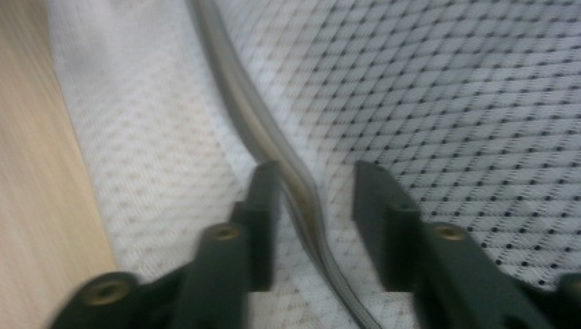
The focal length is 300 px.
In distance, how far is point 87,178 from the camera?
4.86 inches

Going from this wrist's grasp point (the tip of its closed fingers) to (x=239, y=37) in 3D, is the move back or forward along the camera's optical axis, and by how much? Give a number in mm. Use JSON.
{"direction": "forward", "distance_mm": 22}

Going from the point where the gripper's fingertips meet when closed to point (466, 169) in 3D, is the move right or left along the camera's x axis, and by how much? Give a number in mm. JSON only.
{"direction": "right", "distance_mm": 48}

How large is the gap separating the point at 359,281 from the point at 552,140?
0.09 metres

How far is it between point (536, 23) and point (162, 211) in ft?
0.52

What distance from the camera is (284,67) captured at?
13.0cm

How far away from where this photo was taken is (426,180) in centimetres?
10.0

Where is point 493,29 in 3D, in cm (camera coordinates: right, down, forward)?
(7.7, -5.1, 11.2)

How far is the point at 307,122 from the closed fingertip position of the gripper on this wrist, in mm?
31

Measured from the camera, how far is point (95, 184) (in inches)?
4.81

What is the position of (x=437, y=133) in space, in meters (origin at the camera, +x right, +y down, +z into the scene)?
(0.049, -0.010, 0.098)

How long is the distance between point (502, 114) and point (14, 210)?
0.623 feet

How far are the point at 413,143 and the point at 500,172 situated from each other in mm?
32

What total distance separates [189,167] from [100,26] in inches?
3.65

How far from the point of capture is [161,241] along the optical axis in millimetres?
115

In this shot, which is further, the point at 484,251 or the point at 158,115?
the point at 158,115

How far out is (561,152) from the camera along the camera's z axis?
4.16 inches

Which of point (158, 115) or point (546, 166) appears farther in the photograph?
point (158, 115)

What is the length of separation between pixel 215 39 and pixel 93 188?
0.10 metres

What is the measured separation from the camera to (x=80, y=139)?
0.13 m

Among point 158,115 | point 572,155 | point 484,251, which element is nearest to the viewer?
point 484,251

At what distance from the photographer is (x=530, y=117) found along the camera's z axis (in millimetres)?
109

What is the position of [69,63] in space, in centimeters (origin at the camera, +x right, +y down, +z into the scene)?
(-10.5, -4.8, 14.1)

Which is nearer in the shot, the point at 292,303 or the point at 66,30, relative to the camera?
the point at 292,303

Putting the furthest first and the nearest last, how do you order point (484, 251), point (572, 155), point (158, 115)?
point (158, 115) → point (572, 155) → point (484, 251)

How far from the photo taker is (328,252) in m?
0.13

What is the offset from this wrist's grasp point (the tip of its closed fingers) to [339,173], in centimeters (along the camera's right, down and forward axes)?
(1.2, -0.3, 1.3)
